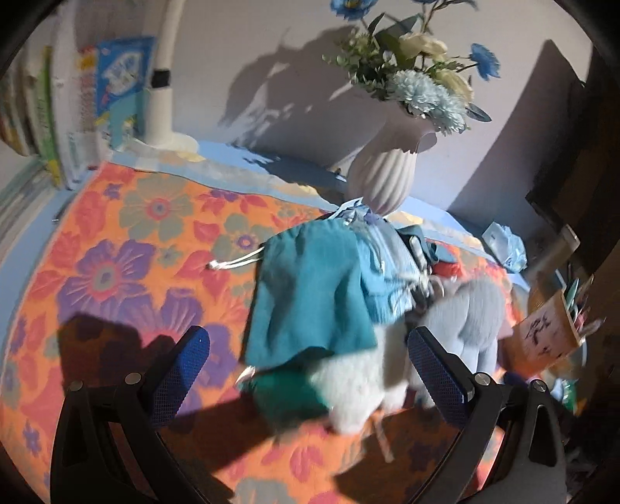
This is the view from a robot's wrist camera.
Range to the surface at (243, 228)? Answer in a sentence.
The surface at (243, 228) is at a depth of 24.9cm.

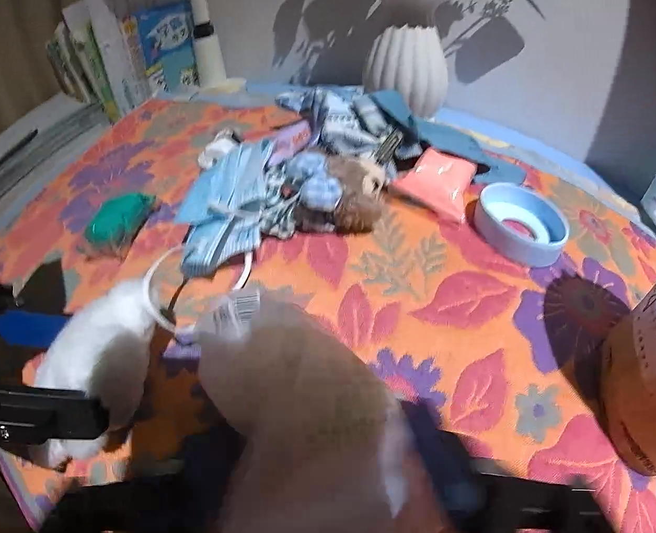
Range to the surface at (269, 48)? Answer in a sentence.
The surface at (269, 48) is at a depth of 46.9cm.

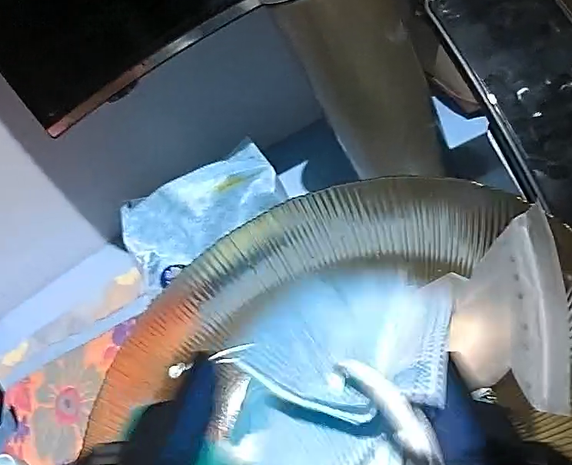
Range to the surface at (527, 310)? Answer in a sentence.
The surface at (527, 310) is at a depth of 17.5cm.

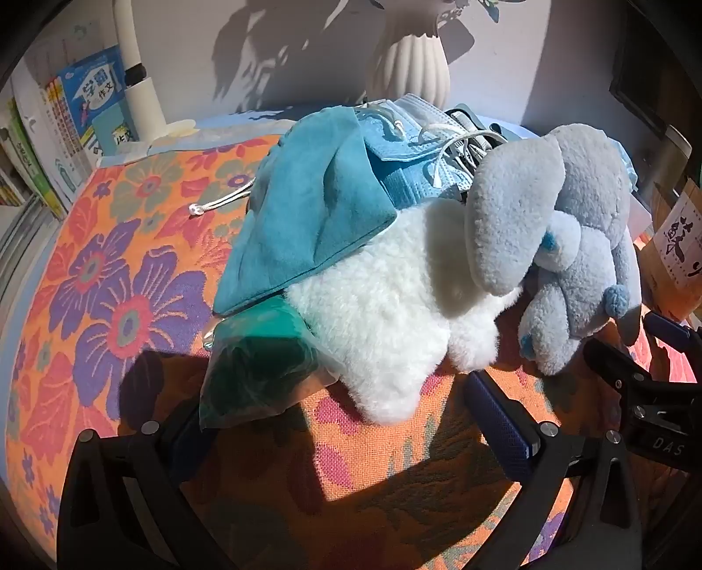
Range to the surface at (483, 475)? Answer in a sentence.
The surface at (483, 475) is at a depth of 8.3cm.

